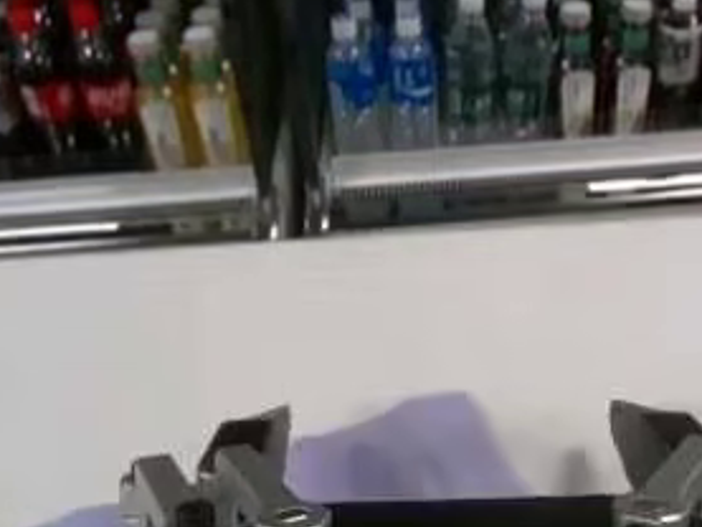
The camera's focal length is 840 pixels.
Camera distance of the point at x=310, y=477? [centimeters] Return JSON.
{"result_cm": 22.1}
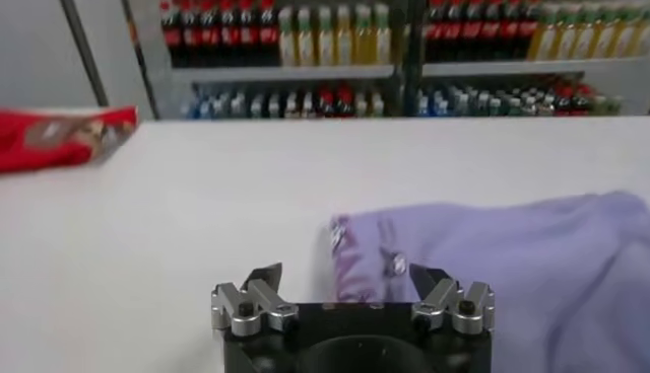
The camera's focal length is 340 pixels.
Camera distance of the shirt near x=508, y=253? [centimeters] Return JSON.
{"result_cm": 27.6}
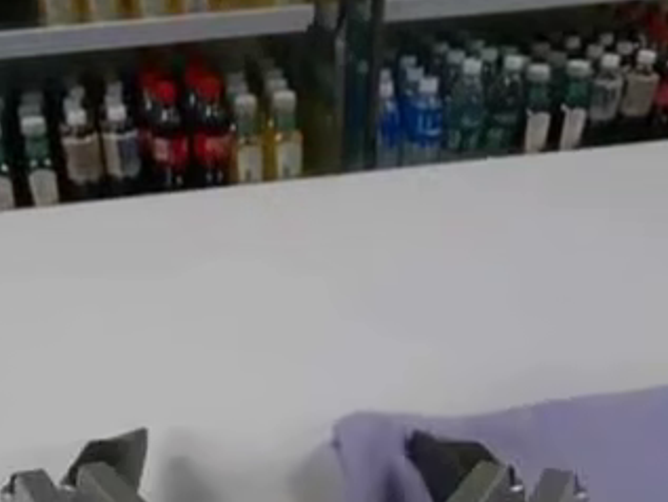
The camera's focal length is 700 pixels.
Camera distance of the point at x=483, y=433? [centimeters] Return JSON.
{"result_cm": 24.2}
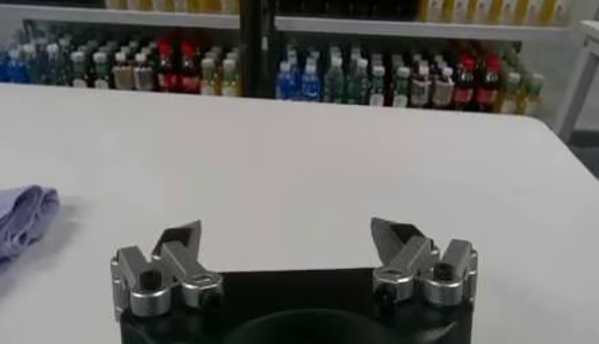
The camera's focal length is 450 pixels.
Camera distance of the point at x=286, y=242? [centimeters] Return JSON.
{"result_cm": 37.4}
